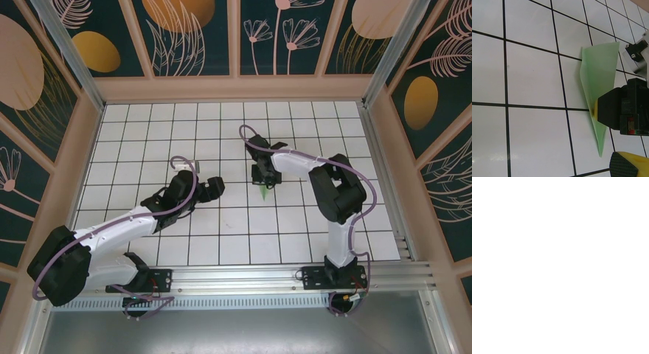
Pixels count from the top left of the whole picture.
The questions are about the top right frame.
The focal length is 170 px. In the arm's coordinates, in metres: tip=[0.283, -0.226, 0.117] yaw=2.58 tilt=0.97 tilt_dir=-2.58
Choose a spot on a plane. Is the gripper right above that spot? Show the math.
Plane: at (597, 75)
Spot straight below the gripper: (485, 161)
Error right in the picture: about 0.192 m
Error up in the picture: about 0.155 m
Picture right, in the arm's axes = (cos(yaw), sin(yaw)) = (cos(2.58), sin(2.58)) = (-0.846, 0.533)
Picture up, in the arm's axes = (-sin(yaw), cos(yaw)) = (-0.533, -0.846)
Move = error right * picture right + error up * picture up = 0.192 * (-0.846, 0.533) + 0.155 * (-0.533, -0.846) = (-0.245, -0.029) m
Goal = tip + move = (0.283, -0.226) + (-0.245, -0.029) = (0.038, -0.255) m
Length of the move = sqrt((-0.245)^2 + (-0.029)^2) = 0.247 m
Lined up (within 0.02 m)? 0.247 >= 0.02, so no
